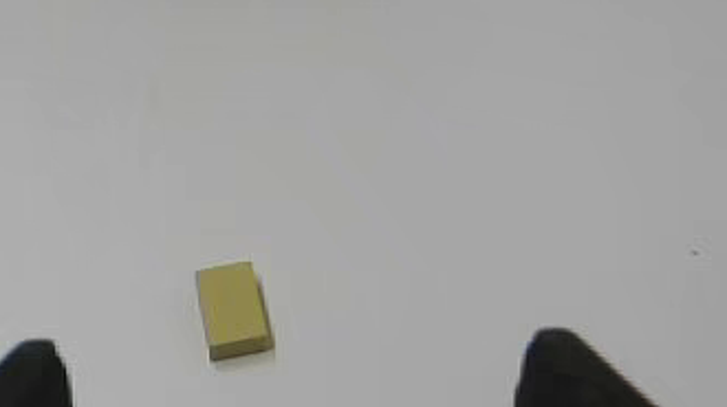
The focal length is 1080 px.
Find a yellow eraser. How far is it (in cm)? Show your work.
Position in the image: (230, 295)
Edge pixels: (224, 265), (242, 355)
Size in pixels = √((242 − 224)² + (355 − 265)²) = 92 px
Actual size ≈ 3.3 cm
Distance from the camera = focal length × actual size / size in pixels = 1080 × 3.3 / 92 = 38.7 cm
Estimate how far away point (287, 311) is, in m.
0.387
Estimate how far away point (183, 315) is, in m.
0.385
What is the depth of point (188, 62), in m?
0.461
